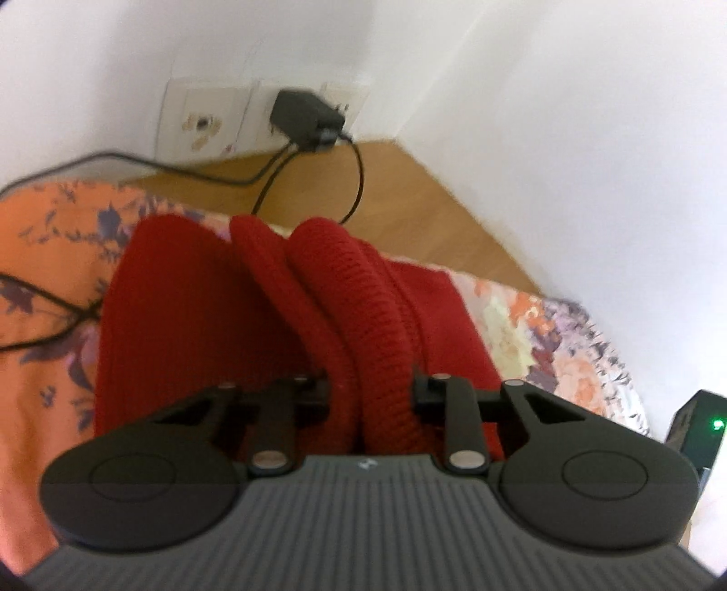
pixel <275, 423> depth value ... 7.5 cm
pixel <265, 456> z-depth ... 6.1 cm
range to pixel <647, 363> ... 43.3 cm
